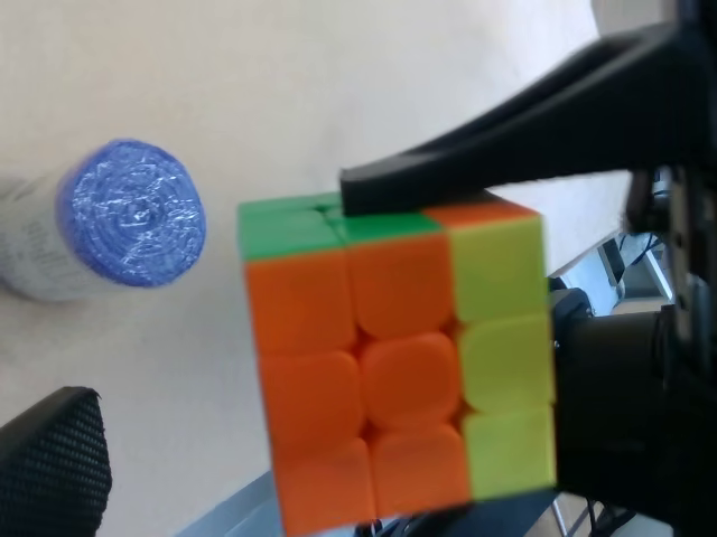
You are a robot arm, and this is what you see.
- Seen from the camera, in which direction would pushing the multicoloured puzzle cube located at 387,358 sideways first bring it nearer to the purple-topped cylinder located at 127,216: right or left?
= left
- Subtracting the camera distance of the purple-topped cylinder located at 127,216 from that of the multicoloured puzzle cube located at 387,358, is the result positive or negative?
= negative
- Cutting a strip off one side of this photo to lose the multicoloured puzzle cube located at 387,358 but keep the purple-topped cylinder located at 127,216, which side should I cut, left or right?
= right
